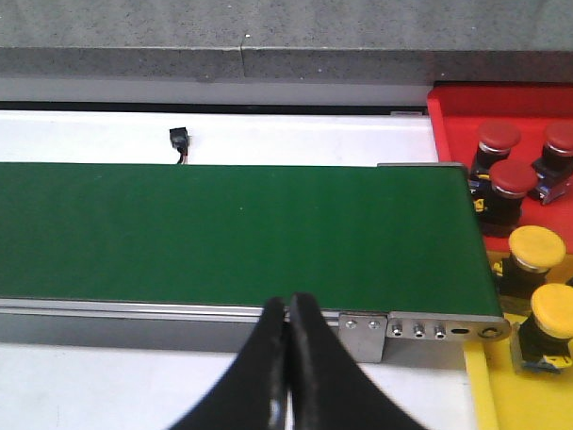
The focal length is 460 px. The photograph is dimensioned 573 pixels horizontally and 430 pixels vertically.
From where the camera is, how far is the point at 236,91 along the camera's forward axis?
589mm

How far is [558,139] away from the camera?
41.8 centimetres

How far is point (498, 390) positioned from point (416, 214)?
0.142 m

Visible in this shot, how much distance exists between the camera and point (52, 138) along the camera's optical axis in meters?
0.597

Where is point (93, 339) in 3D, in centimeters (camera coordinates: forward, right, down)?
(38.2, -15.6, 10.0)

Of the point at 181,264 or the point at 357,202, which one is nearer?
the point at 181,264

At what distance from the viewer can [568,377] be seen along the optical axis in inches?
13.68

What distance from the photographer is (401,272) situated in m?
0.341

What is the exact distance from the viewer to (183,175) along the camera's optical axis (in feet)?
1.385

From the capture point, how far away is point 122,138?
23.09 inches

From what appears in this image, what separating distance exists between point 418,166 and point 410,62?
6.41 inches

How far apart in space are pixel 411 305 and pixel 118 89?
47.4 cm

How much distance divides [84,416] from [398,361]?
9.54 inches

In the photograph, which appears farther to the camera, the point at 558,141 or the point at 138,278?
the point at 558,141

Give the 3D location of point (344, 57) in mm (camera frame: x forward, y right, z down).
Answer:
(517, 65, -177)

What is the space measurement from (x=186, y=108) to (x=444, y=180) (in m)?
0.365

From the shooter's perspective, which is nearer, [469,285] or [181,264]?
[469,285]

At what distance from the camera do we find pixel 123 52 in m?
0.543

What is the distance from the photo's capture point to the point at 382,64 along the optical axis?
20.43 inches

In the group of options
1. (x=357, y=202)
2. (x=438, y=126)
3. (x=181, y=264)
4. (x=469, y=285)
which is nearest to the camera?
(x=469, y=285)

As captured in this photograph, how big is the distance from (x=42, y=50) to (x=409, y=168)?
17.81 inches

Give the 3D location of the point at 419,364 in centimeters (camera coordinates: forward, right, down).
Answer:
(36.5, 10.3, 11.6)

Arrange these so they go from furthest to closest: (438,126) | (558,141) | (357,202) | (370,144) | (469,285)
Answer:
1. (370,144)
2. (438,126)
3. (558,141)
4. (357,202)
5. (469,285)
